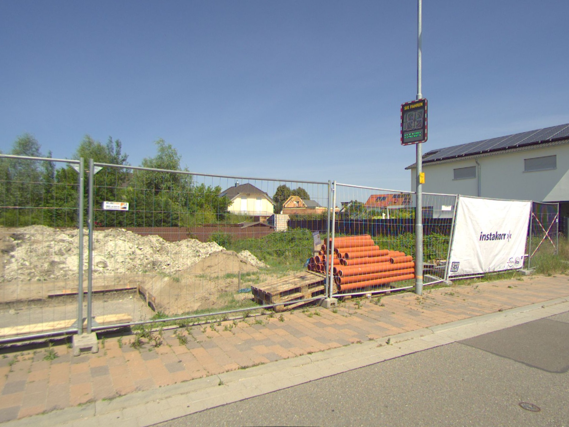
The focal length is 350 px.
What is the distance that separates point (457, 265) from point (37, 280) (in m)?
20.1

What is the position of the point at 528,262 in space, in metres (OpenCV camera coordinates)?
(7.09, 1.38, 10.16)

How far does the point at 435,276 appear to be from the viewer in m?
7.74

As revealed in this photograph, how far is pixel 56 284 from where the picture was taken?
18848 mm

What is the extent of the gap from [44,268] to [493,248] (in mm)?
21399

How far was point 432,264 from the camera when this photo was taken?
930cm

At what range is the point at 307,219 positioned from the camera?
116 feet

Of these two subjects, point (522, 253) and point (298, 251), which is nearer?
point (522, 253)

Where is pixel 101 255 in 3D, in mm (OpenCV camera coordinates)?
(-11215, 2455, 21425)

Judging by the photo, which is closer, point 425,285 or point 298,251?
point 425,285

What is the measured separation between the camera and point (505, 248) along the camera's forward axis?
29.7 ft

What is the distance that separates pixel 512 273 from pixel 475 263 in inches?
61.0

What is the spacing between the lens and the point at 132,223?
101 feet

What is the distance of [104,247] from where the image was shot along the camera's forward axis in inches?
877

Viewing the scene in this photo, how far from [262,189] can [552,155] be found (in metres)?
43.9

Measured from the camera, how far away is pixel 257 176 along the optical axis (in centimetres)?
495

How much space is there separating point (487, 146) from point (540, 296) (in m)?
19.1

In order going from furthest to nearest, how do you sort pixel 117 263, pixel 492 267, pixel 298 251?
pixel 298 251 > pixel 117 263 > pixel 492 267

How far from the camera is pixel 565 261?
423 inches

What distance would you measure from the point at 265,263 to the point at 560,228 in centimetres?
1595

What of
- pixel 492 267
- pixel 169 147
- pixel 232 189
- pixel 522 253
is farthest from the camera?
pixel 232 189

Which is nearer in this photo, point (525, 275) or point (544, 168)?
point (525, 275)

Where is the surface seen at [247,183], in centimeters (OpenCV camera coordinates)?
(-619, -488, 5900)
